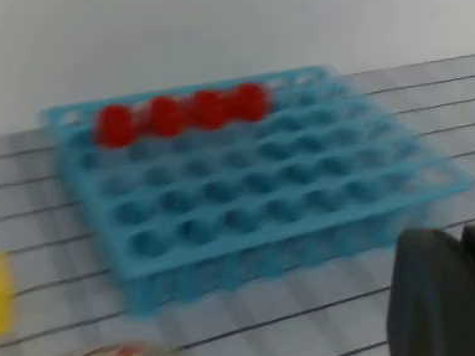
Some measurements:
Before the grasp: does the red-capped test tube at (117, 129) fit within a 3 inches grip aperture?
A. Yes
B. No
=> A.
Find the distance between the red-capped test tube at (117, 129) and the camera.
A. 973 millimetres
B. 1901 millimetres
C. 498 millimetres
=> C.
